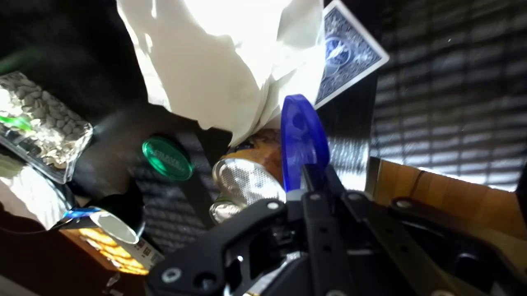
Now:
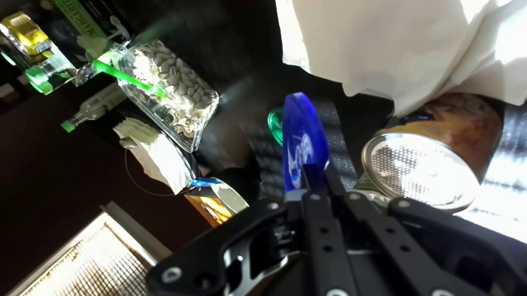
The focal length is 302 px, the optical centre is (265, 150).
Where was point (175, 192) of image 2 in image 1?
[47, 228]
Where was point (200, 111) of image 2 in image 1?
[72, 142]
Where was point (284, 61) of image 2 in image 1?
[149, 100]
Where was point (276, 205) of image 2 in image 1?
on the gripper
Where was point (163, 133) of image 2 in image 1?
[29, 165]
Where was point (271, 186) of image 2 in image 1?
[154, 209]
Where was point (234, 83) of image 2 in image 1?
[106, 116]
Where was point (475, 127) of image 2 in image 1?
[279, 151]
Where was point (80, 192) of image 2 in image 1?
out of view
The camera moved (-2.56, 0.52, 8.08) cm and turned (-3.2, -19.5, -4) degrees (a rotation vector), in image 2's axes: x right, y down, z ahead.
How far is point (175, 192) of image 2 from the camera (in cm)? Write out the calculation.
Same point in image 1: (47, 228)
Lens distortion: small
With the camera's turn undone = (47, 228) rotated by (3.2, 19.5, 4) degrees = (175, 190)
Disparity in y = 190 − 192 = -2 px, too small to triangulate
Estimated depth ≈ 79.3 cm
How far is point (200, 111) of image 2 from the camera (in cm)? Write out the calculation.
Same point in image 1: (72, 142)
Lens distortion: small
With the camera's turn undone = (72, 142) rotated by (3.2, 19.5, 4) degrees = (196, 119)
Disparity in y = 119 − 111 = 8 px, too small to triangulate
Estimated depth ≈ 46.5 cm
